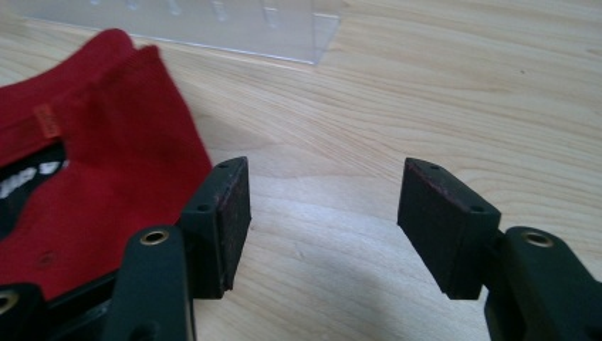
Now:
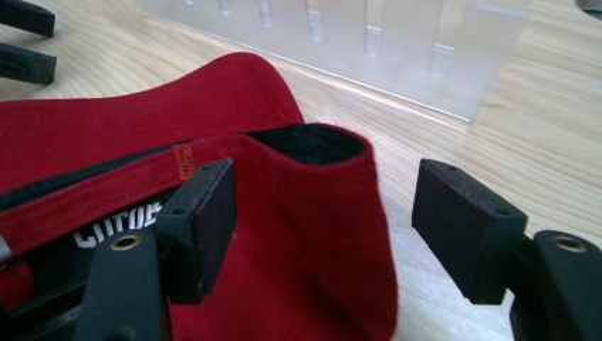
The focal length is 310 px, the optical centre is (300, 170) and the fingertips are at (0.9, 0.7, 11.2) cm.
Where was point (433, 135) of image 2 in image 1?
[285, 79]
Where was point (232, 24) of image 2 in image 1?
[103, 14]
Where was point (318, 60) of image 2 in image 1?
[184, 34]
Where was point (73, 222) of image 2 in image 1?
out of view
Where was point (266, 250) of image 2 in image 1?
[134, 184]
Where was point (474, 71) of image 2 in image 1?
[298, 17]
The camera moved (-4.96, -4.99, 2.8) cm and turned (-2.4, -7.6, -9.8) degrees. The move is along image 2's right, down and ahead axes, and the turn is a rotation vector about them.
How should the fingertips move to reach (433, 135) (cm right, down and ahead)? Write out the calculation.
Match in image 1: (285, 79)
Lens distortion: small
Corrected for the turn = (285, 79) rotated by (2.4, 7.6, 9.8) degrees = (343, 66)
Shift in x = 343 − 433 = -90 px
Pixels from centre = 343 − 300 = 43 px
Depth = (focal length × move right − pixels from centre × move ahead) ÷ shift = (310 × (-4.96) − 43 × 2.8) ÷ (-90) = (-1537.6 − 120.4) ÷ (-90) = -1658 ÷ (-90) = 18.4 cm
Right of the camera = (x − centre x) × depth ÷ focal length = (433 − 300) × 18.4 ÷ 310 = 7.9 cm
Down from the camera = (y − centre y) × depth ÷ focal length = (135 − 170) × 18.4 ÷ 310 = -2.1 cm
Offset = (right, down, depth) − fingertips = (7.9, -2.1, 18.4) − (0.9, 0.7, 11.2) = (7.0, -2.8, 7.2) cm
If I closed now, would that point be between the fingertips? no
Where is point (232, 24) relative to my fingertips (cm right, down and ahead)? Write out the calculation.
Match in image 1: (103, 14)
Lens distortion: small
Corrected for the turn = (103, 14) rotated by (2.4, 7.6, 9.8) degrees = (181, -18)
Shift in x = 181 − 232 = -51 px
Pixels from centre = 181 − 300 = -119 px
Depth = (focal length × move right − pixels from centre × move ahead) ÷ shift = (310 × (-4.96) − (-119) × 2.8) ÷ (-51) = (-1537.6 − (-333.2)) ÷ (-51) = -1204.4 ÷ (-51) = 23.6 cm
Right of the camera = (x − centre x) × depth ÷ focal length = (232 − 300) × 23.6 ÷ 310 = -5.2 cm
Down from the camera = (y − centre y) × depth ÷ focal length = (24 − 170) × 23.6 ÷ 310 = -11.1 cm
Offset = (right, down, depth) − fingertips = (-5.2, -11.1, 23.6) − (0.9, 0.7, 11.2) = (-6.1, -11.8, 12.4) cm
If I closed now, would that point be between the fingertips? no
